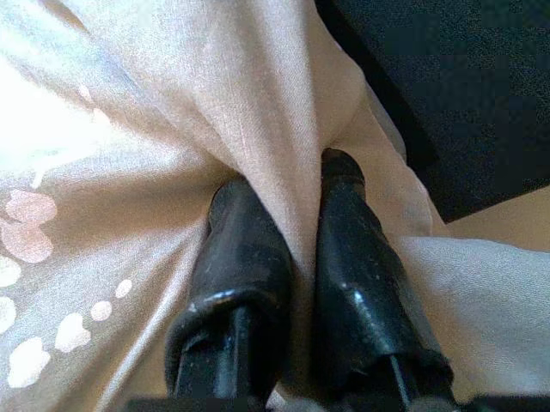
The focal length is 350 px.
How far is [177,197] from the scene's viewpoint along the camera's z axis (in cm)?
8.2

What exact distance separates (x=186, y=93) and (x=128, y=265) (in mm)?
44

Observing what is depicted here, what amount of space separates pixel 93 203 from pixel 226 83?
4.4 cm

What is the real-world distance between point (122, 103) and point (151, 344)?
5.6 centimetres

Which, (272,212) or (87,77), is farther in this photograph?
(87,77)

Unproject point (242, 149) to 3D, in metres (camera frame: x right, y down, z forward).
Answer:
(-0.006, -0.009, 0.060)

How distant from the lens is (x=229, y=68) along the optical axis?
0.061 m

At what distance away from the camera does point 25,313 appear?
79 millimetres

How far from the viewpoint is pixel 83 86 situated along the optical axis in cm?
8.3

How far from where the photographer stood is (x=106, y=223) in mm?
82

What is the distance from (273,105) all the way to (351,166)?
0.072ft

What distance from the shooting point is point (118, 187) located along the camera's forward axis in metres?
0.079

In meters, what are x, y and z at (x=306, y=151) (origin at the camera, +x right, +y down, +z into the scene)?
(0.006, -0.009, 0.063)

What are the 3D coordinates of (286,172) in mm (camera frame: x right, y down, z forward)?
(2, -5, 61)

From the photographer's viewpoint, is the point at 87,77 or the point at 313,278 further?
the point at 87,77

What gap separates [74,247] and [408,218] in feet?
0.325

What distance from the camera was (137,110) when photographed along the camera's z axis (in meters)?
0.078

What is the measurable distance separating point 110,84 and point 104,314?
5.3 cm

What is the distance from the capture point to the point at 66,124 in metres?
0.085

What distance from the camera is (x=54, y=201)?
79 millimetres
